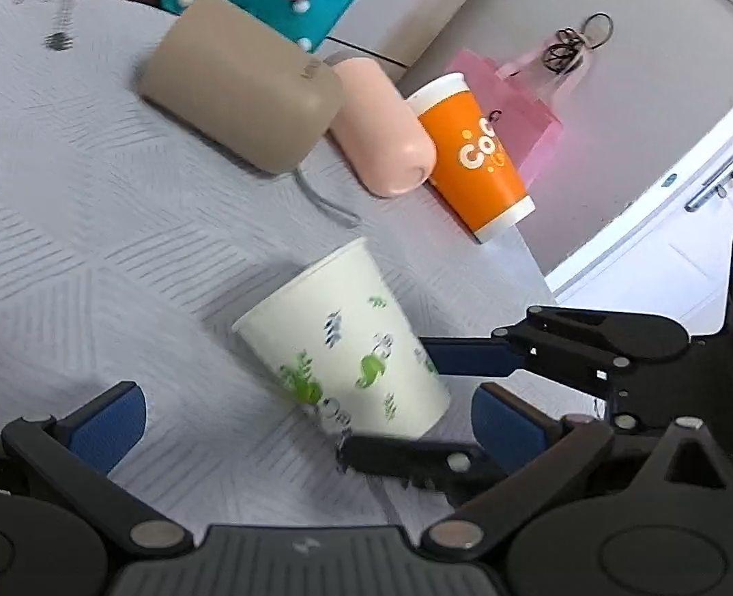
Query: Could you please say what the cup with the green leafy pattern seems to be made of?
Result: It seems to be made of paper.
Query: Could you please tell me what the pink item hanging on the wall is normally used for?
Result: It looks like a bag, which is normally used for carrying things.
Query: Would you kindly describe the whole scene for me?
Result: A patterned cup is near black gripper fingers with blue pads, above a table with a light grey patterned cloth. Behind it are a brown rounded object, a peach-coloured one, an orange and white cup and something teal with white dots. A pink bag hangs on the wall in the background, near a white door.
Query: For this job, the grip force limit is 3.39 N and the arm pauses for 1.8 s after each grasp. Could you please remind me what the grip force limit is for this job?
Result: 3.39 N
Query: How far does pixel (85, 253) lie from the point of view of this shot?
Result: 0.20 metres
